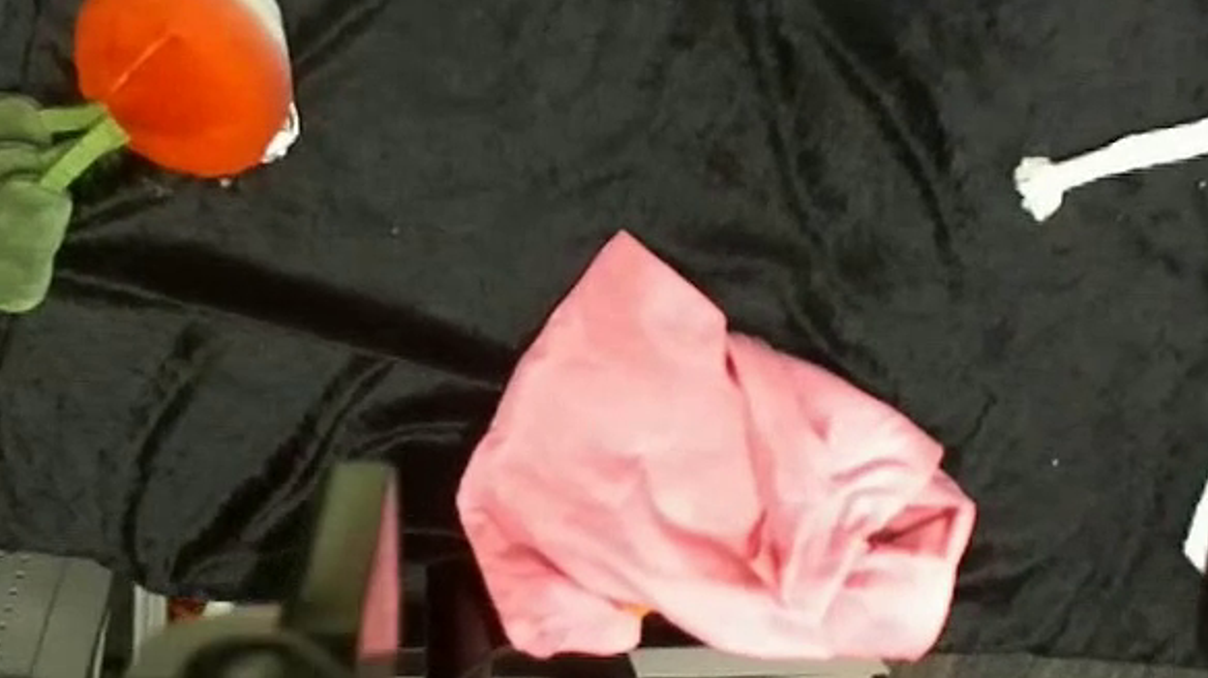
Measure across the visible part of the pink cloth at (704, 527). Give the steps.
Real span ≈ 22.8 cm
Endpoints: (505, 396), (902, 658)
Span in the image = √((902 - 505)² + (658 - 396)²) = 476 px
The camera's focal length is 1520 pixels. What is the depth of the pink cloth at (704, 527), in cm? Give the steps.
Depth = focal length × real span / span in the image = 1520 × 22.8 / 476 = 72.8 cm
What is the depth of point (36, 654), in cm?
150.5
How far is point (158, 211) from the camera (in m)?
0.646
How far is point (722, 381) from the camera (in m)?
0.669
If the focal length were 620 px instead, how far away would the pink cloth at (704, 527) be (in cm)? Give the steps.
Depth = focal length × real span / span in the image = 620 × 22.8 / 476 = 29.7 cm
